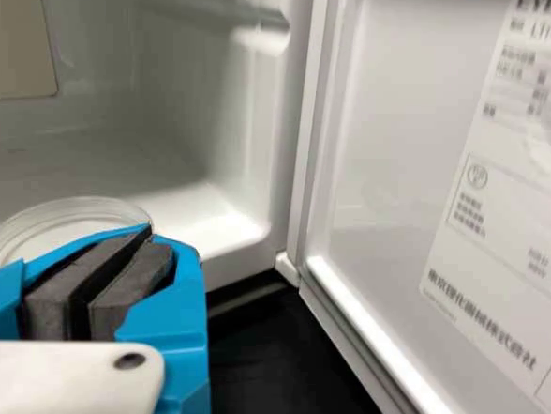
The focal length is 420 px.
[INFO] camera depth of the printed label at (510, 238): 15.3 centimeters
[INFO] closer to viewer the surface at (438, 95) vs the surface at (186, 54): the surface at (438, 95)
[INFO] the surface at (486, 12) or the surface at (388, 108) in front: the surface at (486, 12)
